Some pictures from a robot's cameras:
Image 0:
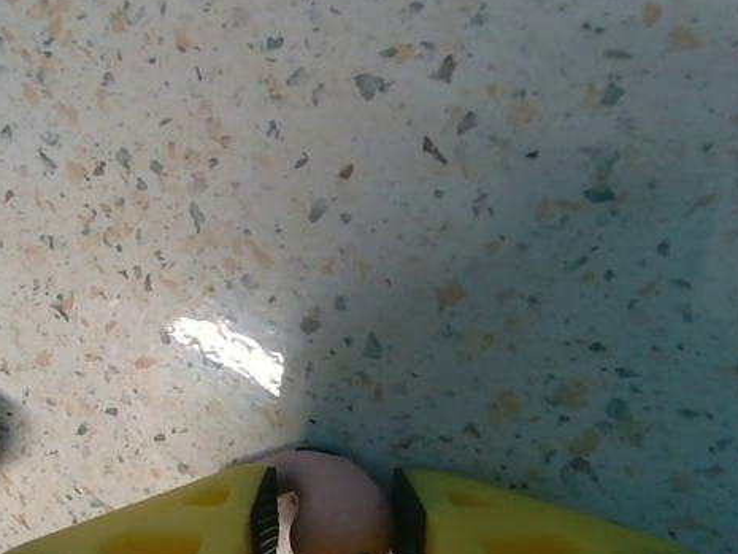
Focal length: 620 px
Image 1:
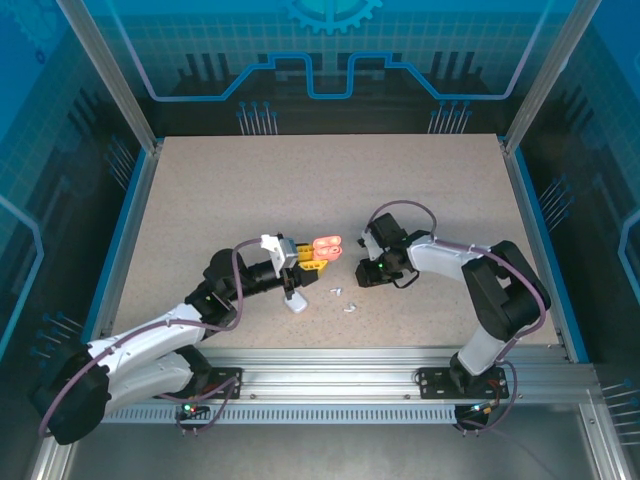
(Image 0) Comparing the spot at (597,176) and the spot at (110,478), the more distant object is the spot at (110,478).
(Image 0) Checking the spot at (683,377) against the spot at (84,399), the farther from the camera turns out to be the spot at (84,399).
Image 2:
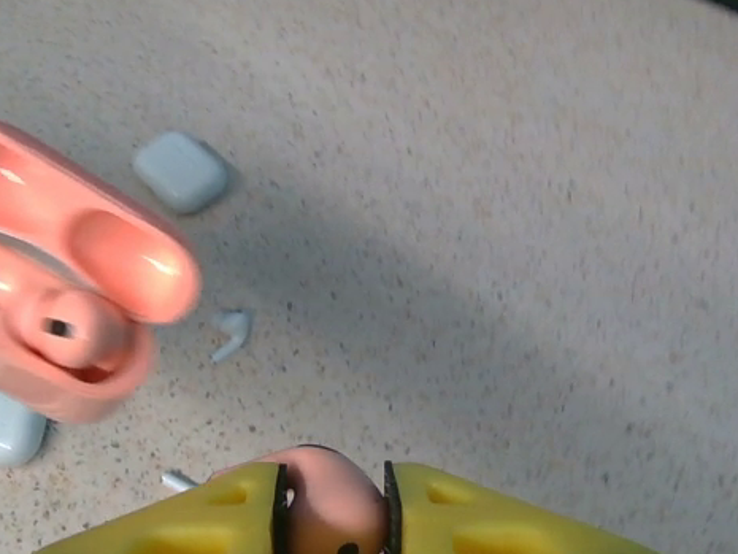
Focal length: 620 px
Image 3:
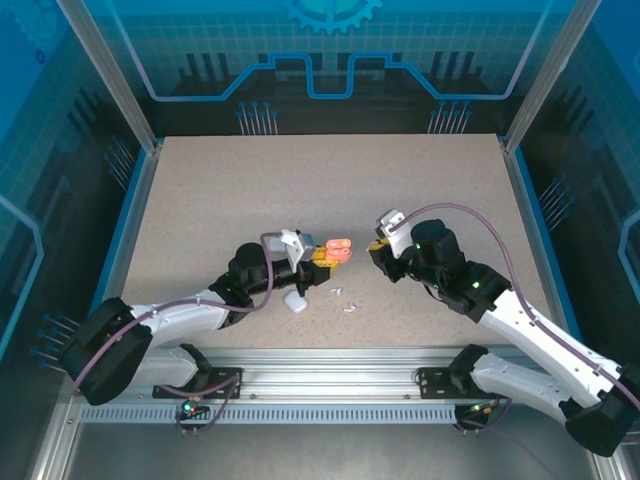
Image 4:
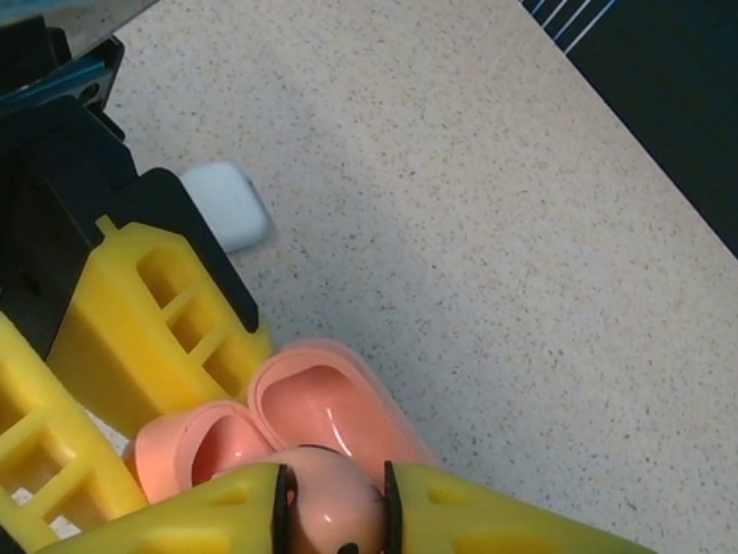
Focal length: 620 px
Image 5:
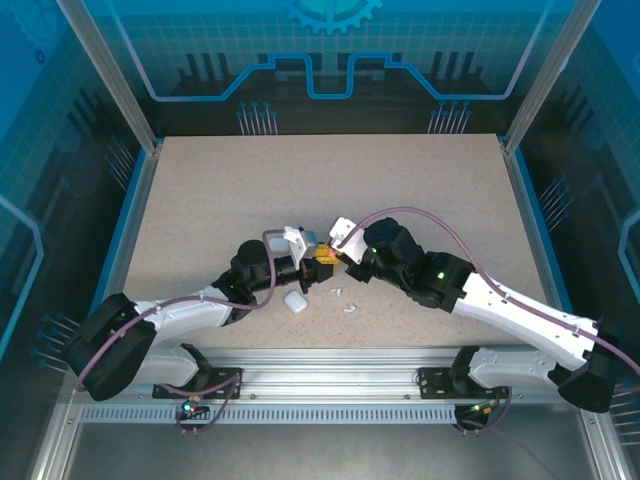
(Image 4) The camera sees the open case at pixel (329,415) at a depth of 11 centimetres.
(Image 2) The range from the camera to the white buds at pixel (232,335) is 34 centimetres.
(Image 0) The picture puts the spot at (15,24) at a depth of 9 centimetres.
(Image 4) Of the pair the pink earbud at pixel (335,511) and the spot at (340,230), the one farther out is the spot at (340,230).
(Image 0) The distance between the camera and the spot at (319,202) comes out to 9 centimetres.
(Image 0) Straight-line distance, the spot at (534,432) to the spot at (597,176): 3 centimetres.
